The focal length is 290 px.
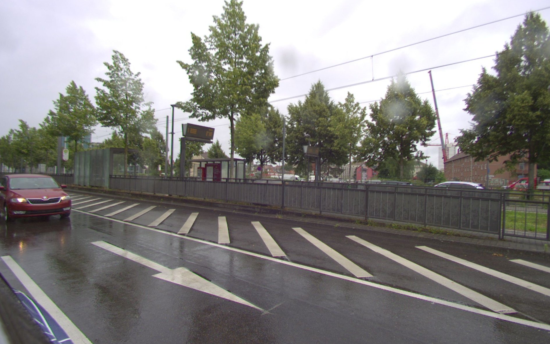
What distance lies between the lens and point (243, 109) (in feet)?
36.4

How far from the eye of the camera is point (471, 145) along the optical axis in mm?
25954

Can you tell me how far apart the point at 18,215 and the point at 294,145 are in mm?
28673

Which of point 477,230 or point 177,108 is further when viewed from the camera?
point 177,108

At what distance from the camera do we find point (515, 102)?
21.4 metres

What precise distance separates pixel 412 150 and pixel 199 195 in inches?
1076

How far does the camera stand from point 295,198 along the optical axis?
9.31 metres

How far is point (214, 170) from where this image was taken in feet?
102

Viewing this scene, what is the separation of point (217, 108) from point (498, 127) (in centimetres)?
2513

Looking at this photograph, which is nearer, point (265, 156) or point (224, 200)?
point (224, 200)

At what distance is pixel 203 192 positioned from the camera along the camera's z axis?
1243 centimetres

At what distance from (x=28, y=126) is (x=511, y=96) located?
2060 inches

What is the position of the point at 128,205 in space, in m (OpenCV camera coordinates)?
(-7.08, 1.56, 13.88)

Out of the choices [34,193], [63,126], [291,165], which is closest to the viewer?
[34,193]

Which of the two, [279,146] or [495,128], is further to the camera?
[279,146]

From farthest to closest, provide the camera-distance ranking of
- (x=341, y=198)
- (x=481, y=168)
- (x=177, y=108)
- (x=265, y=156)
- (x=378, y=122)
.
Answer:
(x=481, y=168), (x=265, y=156), (x=378, y=122), (x=177, y=108), (x=341, y=198)

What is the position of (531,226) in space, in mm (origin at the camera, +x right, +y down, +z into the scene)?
(7226, 1503, 8285)

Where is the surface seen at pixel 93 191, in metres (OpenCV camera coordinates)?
(-12.62, 1.29, 19.96)

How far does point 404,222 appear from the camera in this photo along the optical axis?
24.3ft

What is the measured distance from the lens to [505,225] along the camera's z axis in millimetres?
5926

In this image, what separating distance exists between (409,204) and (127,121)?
16297mm

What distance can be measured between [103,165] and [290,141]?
21.3 meters

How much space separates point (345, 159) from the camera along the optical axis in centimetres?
3468
